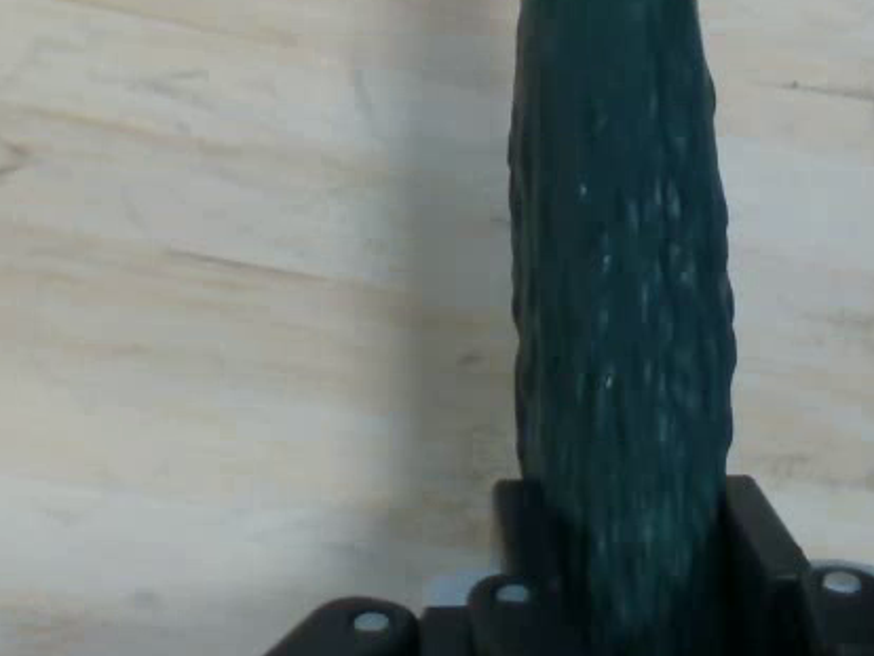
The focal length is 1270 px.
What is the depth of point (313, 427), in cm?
24.2
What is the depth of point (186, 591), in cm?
23.1
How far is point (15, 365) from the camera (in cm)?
23.7
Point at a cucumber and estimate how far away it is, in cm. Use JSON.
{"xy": [621, 300], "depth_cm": 17.8}
